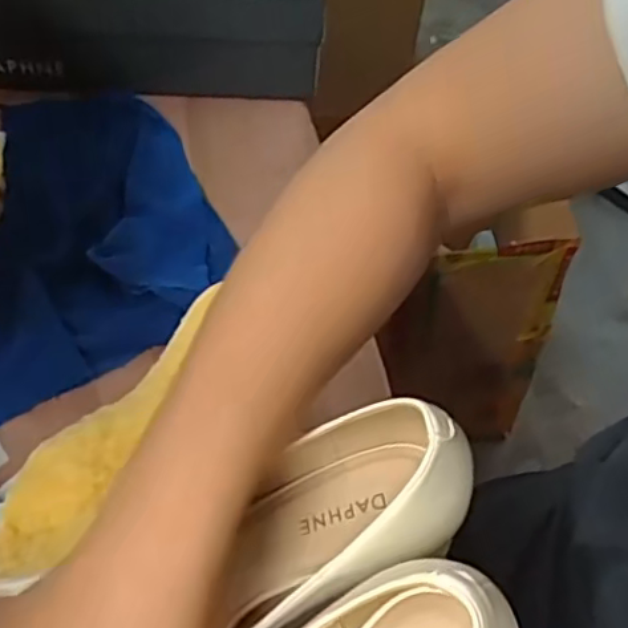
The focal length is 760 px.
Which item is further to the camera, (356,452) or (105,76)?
(105,76)

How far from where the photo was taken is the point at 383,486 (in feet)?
1.027

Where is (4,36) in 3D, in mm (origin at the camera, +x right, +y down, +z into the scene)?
(-250, -224, 600)

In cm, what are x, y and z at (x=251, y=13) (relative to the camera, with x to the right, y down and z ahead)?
(-4.9, -23.3, 58.5)

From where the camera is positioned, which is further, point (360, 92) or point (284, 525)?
point (360, 92)

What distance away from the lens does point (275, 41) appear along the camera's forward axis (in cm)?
60.2

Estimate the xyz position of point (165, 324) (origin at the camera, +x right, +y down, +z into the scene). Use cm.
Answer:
(-9.1, 0.7, 46.0)

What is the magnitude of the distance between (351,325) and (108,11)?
0.395 m

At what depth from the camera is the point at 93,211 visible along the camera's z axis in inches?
20.34

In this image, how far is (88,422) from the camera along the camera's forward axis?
1.261 ft

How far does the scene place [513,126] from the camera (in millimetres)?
310

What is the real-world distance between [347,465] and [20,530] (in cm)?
15.5

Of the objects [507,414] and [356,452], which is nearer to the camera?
[356,452]

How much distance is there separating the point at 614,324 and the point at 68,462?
1.468m

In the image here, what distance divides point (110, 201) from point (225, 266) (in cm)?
10.1

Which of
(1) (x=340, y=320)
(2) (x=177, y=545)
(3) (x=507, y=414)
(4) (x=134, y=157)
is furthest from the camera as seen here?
(3) (x=507, y=414)

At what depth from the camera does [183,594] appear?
25.2 cm

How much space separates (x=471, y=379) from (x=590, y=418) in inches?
13.01

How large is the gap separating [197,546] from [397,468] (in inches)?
3.78

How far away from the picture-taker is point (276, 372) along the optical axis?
29.1cm

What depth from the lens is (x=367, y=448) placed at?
328 mm

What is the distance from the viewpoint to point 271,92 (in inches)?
25.24

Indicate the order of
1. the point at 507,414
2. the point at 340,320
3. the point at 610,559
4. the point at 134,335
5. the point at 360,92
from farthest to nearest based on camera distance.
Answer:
the point at 360,92 > the point at 507,414 > the point at 134,335 > the point at 610,559 > the point at 340,320
